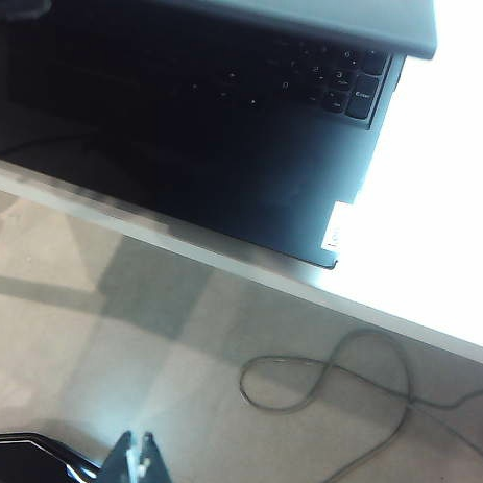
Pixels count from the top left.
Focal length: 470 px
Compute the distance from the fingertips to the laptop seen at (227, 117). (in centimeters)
roughly 24.6 centimeters
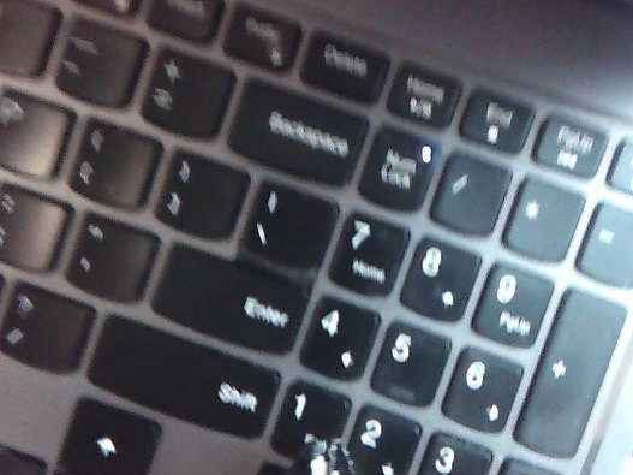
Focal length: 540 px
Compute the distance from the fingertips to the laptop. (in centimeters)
roughly 4.7 centimeters
